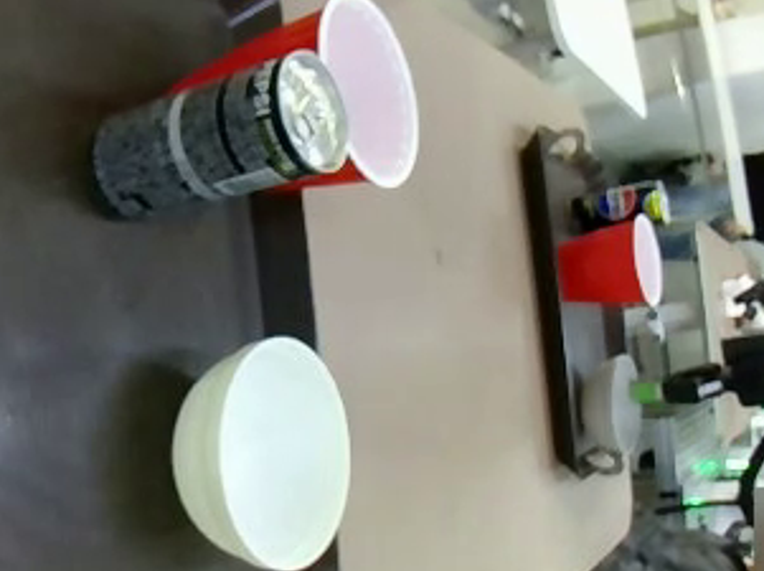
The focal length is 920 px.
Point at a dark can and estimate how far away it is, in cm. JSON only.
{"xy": [267, 125], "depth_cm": 35.3}
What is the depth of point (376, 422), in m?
0.634
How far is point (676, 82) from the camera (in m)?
4.059
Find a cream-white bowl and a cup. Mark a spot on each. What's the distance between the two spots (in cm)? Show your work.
Cream-white bowl: pixel (260, 435), depth ≈ 42.0 cm
Cup: pixel (610, 265), depth ≈ 99.6 cm
Gap across the image ≈ 37.4 cm
Depth gap = 99.6 − 42.0 = 57.6 cm
Distance = √(gap across the image² + depth gap²) = √(37.4² + 57.6²) = 68.7 cm
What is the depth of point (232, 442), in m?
0.401
